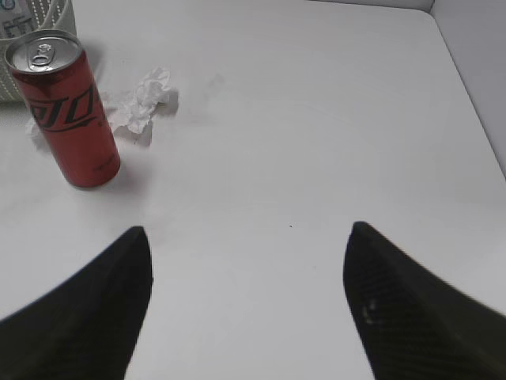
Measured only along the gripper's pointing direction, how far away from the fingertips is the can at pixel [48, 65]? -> Approx. 19.4 cm.
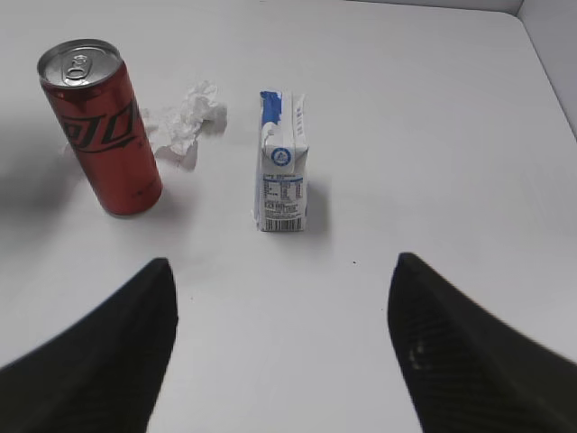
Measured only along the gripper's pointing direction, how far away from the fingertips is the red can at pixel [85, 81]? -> Approx. 19.7 cm.
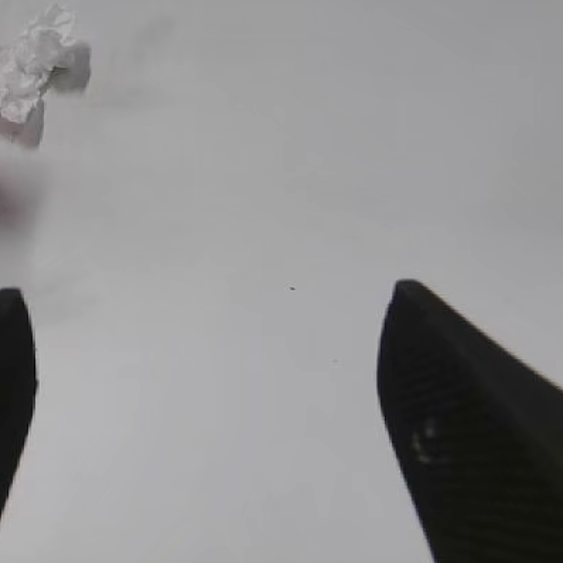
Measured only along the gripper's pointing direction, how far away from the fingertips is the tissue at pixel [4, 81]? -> Approx. 33.0 cm.
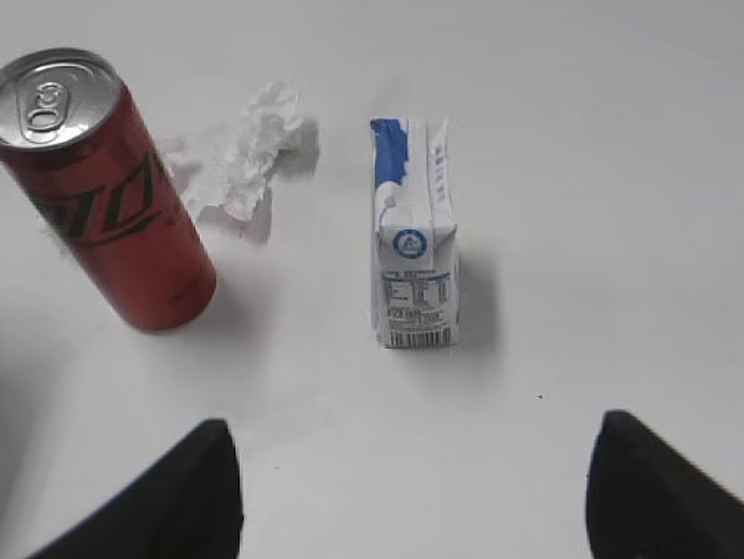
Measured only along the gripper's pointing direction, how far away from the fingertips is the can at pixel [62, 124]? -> Approx. 18.0 cm.
